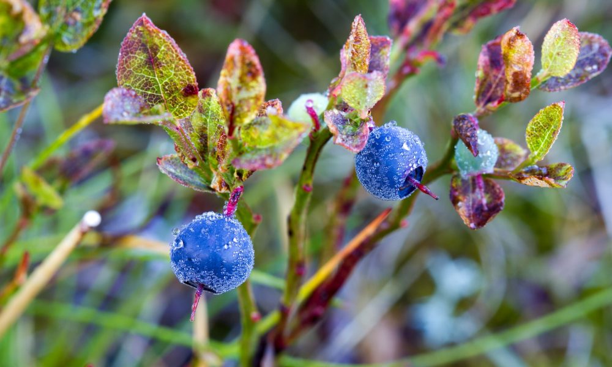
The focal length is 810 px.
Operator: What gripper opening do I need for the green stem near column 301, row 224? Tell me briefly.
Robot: That'd be about 0.002 m.
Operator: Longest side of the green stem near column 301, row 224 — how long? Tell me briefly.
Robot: Around 0.024 m long.
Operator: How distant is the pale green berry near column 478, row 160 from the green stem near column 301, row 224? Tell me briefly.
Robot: My estimate is 0.021 m.
